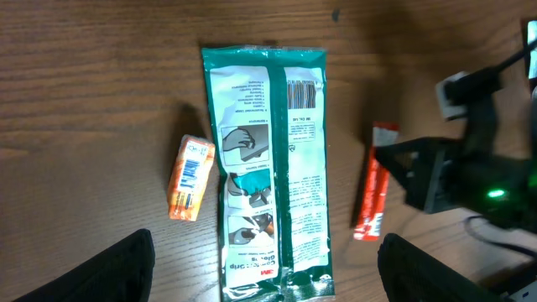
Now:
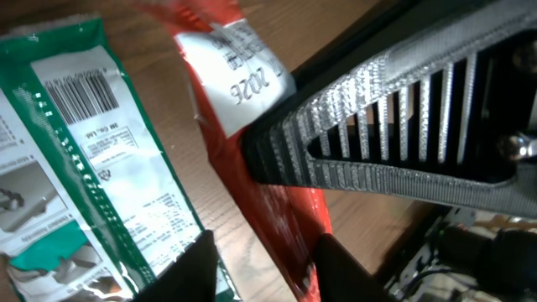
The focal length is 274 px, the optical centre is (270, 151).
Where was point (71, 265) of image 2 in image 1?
[259, 197]
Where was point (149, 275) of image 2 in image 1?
[289, 227]
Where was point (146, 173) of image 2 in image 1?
[312, 156]
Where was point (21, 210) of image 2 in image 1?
[251, 151]
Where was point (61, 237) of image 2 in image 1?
[260, 176]
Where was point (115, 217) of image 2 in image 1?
[286, 178]
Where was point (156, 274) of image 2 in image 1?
[292, 229]
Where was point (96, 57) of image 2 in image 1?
[314, 74]
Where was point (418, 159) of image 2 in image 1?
moved
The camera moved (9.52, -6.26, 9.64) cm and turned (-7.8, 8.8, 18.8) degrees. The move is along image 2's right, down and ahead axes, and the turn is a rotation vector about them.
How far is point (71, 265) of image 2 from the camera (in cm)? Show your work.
In image 1: (259, 197)
Lens distortion: small
With the camera's turn undone = (259, 197) rotated by (7.8, -8.8, -18.8) degrees = (227, 168)
Parallax in x = 227 - 71 = 156 px
Pixels from centre = 227 - 270 = -43 px
Depth = (focal length · move right - pixels from centre · move ahead) / parallax = (274 · 9.52 - (-43) · 9.64) / 156 = (2608.48 - (-414.52)) / 156 = 3023 / 156 = 19.4 cm
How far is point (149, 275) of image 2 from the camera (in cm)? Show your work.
In image 1: (289, 227)
Lens distortion: small
With the camera's turn undone = (289, 227) rotated by (7.8, -8.8, -18.8) degrees = (264, 185)
Parallax in x = 264 - 149 = 115 px
Pixels from centre = 264 - 270 = -6 px
Depth = (focal length · move right - pixels from centre · move ahead) / parallax = (274 · 9.52 - (-6) · 9.64) / 115 = (2608.48 - (-57.84)) / 115 = 2666.32 / 115 = 23.2 cm
